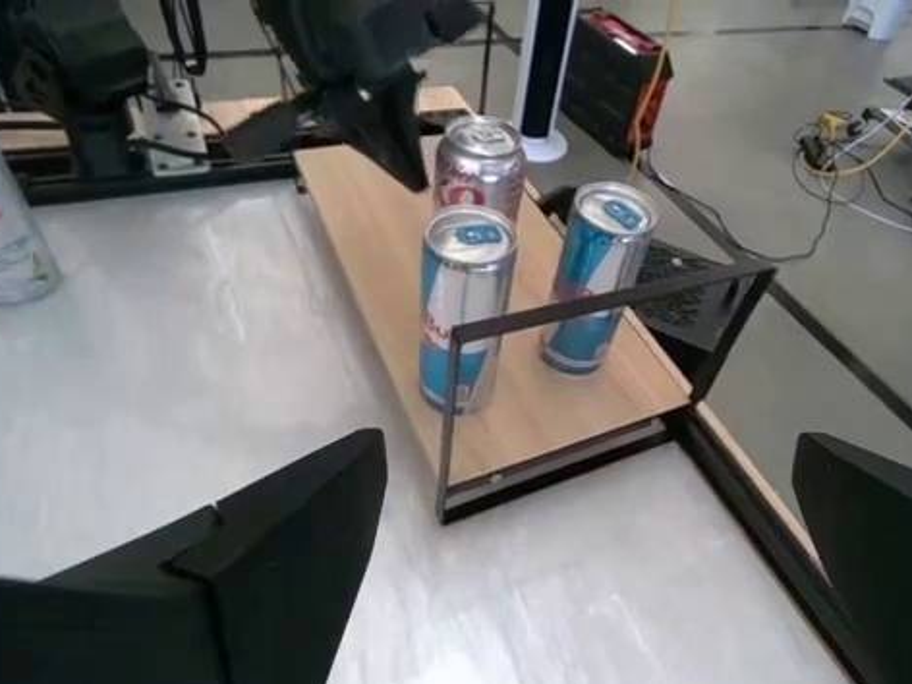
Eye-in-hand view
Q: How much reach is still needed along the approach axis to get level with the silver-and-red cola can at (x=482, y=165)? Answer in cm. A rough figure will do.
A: 32
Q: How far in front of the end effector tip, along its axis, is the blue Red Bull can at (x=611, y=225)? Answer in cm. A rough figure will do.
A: 29
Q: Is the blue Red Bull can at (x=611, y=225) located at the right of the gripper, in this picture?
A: yes
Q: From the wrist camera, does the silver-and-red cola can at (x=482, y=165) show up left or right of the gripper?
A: left
